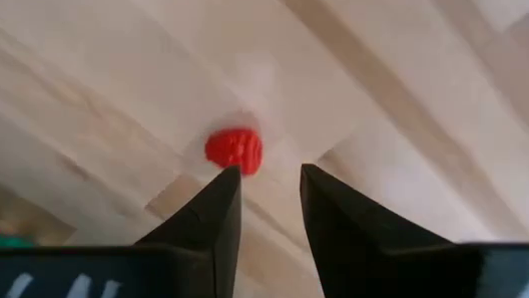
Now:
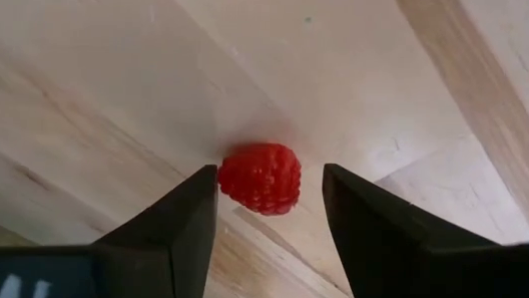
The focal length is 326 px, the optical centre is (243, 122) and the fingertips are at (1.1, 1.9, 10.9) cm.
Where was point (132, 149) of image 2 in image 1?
[145, 139]
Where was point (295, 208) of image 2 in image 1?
[260, 174]
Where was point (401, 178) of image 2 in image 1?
[340, 151]
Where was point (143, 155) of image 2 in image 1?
[152, 142]
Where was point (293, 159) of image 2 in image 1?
[257, 139]
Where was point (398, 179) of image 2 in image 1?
[338, 151]
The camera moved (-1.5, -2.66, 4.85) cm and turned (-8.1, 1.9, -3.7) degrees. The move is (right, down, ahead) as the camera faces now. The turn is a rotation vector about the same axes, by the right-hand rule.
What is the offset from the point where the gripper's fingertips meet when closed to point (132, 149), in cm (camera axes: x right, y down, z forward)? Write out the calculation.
In image 1: (145, 139)
Lens distortion: small
Corrected for the turn = (145, 139) rotated by (8.1, -1.9, 3.7) degrees = (133, 86)
Shift in y = 86 − 149 = -63 px
Pixels from centre = 86 − 122 = -36 px
Depth = (focal length × move down − pixels from centre × move ahead) / shift = (326 × (-2.66) − (-36) × 4.85) / (-63) = (-867.16 − (-174.6)) / (-63) = -692.56 / (-63) = 11.0 cm
Right of the camera = (x − centre x) × depth / focal length = (132 − 243) × 11.0 / 326 = -3.7 cm
Down from the camera = (y − centre y) × depth / focal length = (149 − 122) × 11.0 / 326 = 0.9 cm
From the fingertips = (right, down, depth) − fingertips = (-3.7, 0.9, 11.0) − (1.1, 1.9, 10.9) = (-4.8, -1.0, 0.1) cm
Is that point where the fingertips would close? maybe
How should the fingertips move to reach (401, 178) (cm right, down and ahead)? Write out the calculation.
In image 1: (340, 151)
Lens distortion: small
Corrected for the turn = (340, 151) rotated by (8.1, -1.9, 3.7) degrees = (327, 111)
Shift in x = 327 − 401 = -74 px
Pixels from centre = 327 − 243 = 84 px
Depth = (focal length × move right − pixels from centre × move ahead) / shift = (326 × (-1.5) − 84 × 4.85) / (-74) = (-489 − 407.4) / (-74) = -896.4 / (-74) = 12.1 cm
Right of the camera = (x − centre x) × depth / focal length = (401 − 243) × 12.1 / 326 = 5.9 cm
Down from the camera = (y − centre y) × depth / focal length = (178 − 122) × 12.1 / 326 = 2.1 cm
From the fingertips = (right, down, depth) − fingertips = (5.9, 2.1, 12.1) − (1.1, 1.9, 10.9) = (4.8, 0.2, 1.2) cm
Is that point where the fingertips would close? maybe
